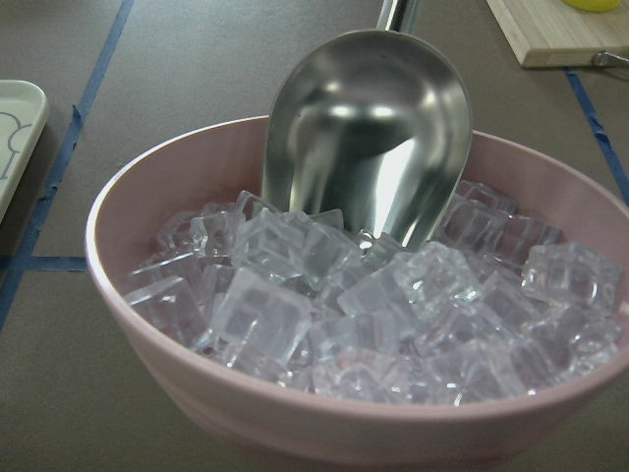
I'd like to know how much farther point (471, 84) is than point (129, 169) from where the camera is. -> Compared with point (129, 169), point (471, 84) is farther from the lens by 18.8 cm.
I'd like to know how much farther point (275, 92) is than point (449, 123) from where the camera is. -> Compared with point (449, 123), point (275, 92) is farther from the lens by 17.3 cm.
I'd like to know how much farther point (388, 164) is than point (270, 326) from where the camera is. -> Compared with point (270, 326), point (388, 164) is farther from the lens by 3.8 cm.
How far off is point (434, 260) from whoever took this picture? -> The distance between the camera and point (434, 260) comes out to 17.5 cm.
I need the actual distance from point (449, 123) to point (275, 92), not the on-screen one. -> Point (275, 92) lies at a distance from point (449, 123) of about 20.6 cm.
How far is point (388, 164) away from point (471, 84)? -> Going straight from point (388, 164) to point (471, 84) covers 23.1 cm.
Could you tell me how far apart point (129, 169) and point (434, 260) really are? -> The segment joining point (129, 169) and point (434, 260) has a length of 13.2 cm.
